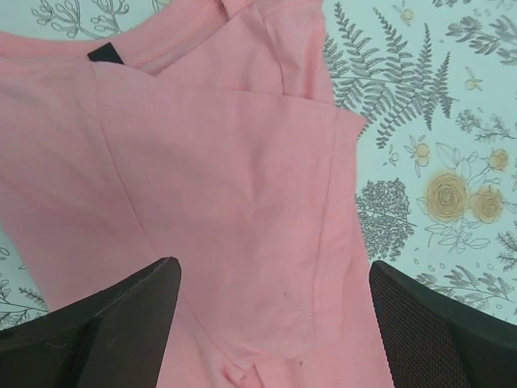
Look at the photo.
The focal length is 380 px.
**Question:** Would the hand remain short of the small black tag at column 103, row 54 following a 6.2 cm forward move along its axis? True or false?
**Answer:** true

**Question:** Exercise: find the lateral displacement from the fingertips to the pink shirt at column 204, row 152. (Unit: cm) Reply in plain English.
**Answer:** The left/right displacement of the pink shirt at column 204, row 152 relative to the tool tip is 4.6 cm to the left.

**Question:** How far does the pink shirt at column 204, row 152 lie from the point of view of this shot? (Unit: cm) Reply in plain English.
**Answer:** From the viewpoint of this photo, the pink shirt at column 204, row 152 is 24.8 cm away.

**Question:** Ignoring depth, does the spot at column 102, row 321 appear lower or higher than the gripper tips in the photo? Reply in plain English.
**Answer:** In the photo, the spot at column 102, row 321 appears lower than the gripper tips.

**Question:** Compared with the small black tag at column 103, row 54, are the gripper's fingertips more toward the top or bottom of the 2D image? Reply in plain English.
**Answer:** The gripper's fingertips are nearer the bottom of the 2D image than the small black tag at column 103, row 54.

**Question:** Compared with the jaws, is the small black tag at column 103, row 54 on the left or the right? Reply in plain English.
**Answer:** The side of the gripper that the small black tag at column 103, row 54 is on is the left.

